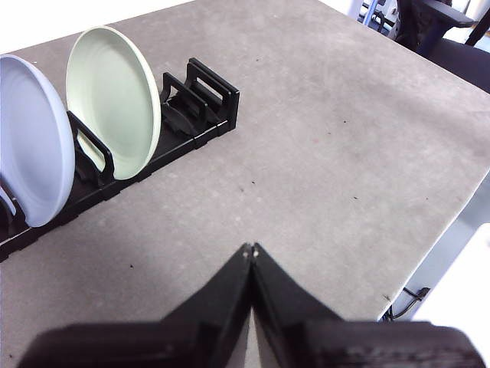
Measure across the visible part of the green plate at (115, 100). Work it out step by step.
True span ≈ 19.1 cm
Edge pixels: (76, 39), (152, 152)
Apparent span = √((152 − 76)² + (152 − 39)²) = 136 px
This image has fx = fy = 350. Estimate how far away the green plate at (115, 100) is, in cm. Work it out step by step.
Depth = focal length × true span / apparent span = 350 × 19.1 / 136 = 49.2 cm
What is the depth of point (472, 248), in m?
0.530
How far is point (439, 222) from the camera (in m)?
0.548
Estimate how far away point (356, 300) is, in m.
0.450
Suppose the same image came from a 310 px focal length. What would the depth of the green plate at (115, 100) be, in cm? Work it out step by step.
Depth = focal length × true span / apparent span = 310 × 19.1 / 136 = 43.5 cm
